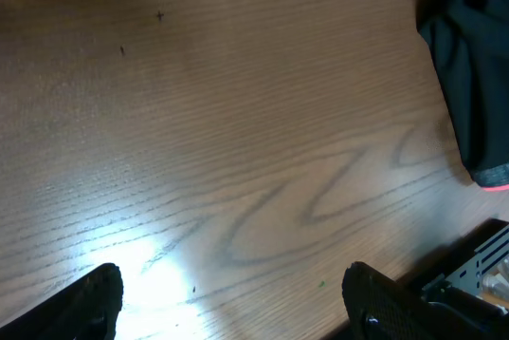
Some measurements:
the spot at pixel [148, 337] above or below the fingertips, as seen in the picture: below
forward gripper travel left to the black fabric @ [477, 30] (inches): 12
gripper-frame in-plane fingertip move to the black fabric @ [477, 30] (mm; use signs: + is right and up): (275, 61)
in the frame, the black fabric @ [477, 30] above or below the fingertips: above
